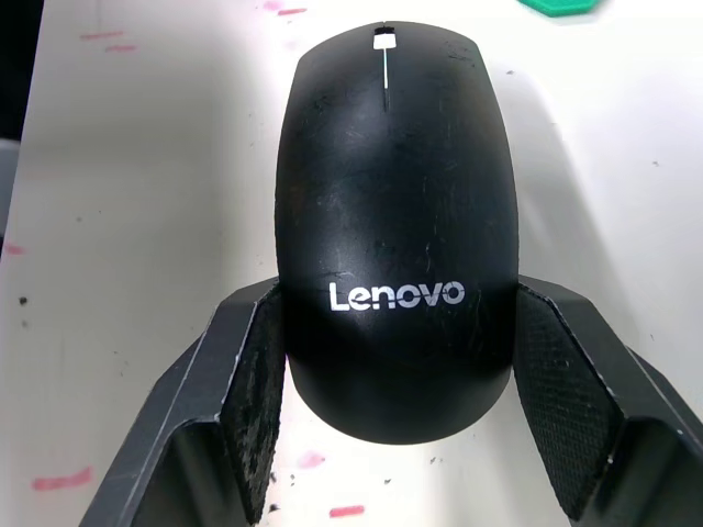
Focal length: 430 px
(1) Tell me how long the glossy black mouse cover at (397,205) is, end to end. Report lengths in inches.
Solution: 3.8
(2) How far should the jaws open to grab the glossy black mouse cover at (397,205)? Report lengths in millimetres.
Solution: 51
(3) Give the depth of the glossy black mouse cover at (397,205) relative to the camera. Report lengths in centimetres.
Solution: 8.4
